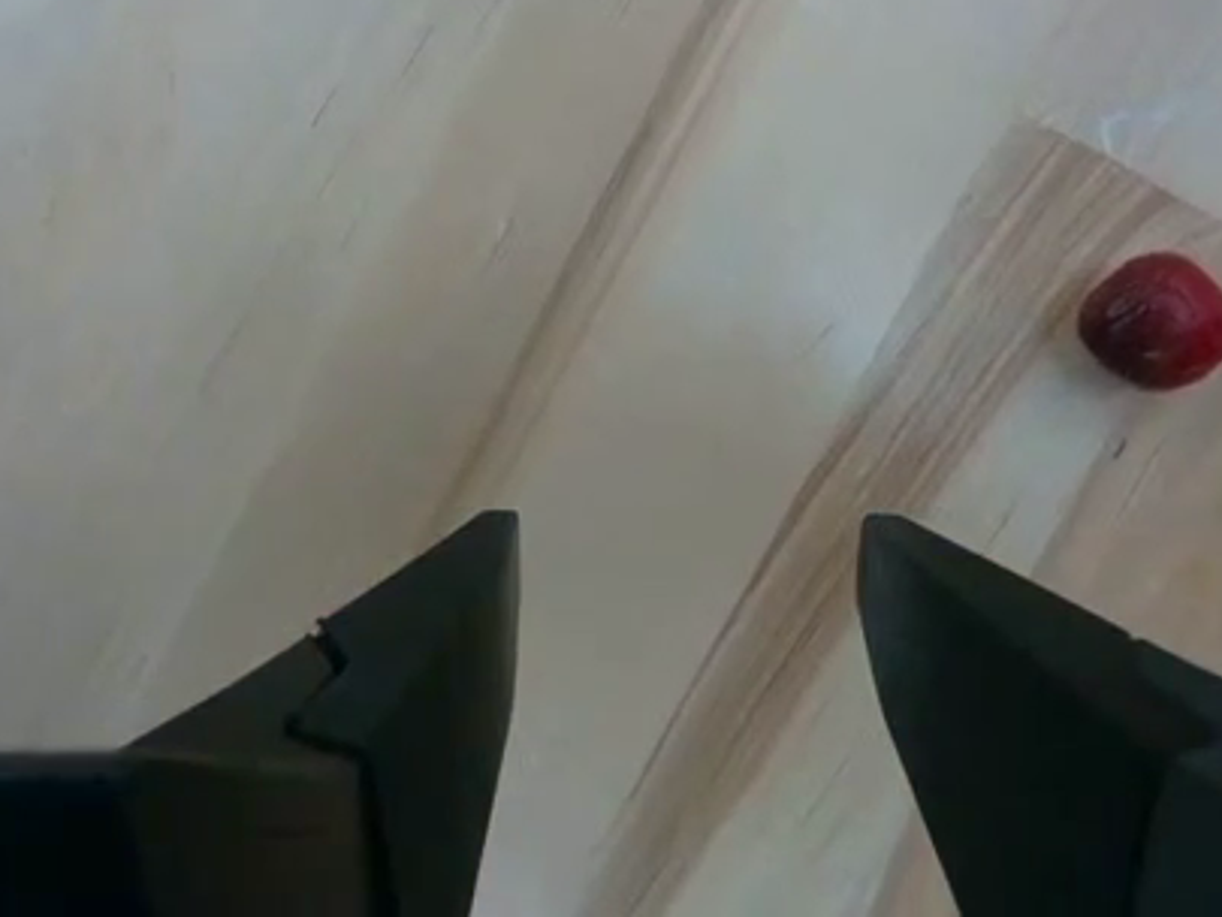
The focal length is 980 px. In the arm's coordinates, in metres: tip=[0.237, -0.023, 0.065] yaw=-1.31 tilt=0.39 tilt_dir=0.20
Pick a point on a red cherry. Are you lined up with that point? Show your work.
Red cherry: at (1154, 312)
Spot straight below the gripper: (652, 506)
Gap right in the image ≈ 0.081 m
Gap up in the image ≈ 0.032 m
Image right, in the arm's axes = (cos(yaw), sin(yaw)) = (cos(-1.31), sin(-1.31)) = (0.258, -0.966)
Image up, in the arm's axes = (-sin(yaw), cos(yaw)) = (0.966, 0.258)
Move = gap right * image right + gap up * image up = 0.081 * (0.258, -0.966) + 0.032 * (0.966, 0.258) = (0.052, -0.070) m
Goal = tip + move = (0.237, -0.023) + (0.052, -0.070) = (0.289, -0.093) m
Length of the move = sqrt(0.052^2 + (-0.070)^2) = 0.087 m
Lined up (within 0.02 m)? 0.087 >= 0.02, so no
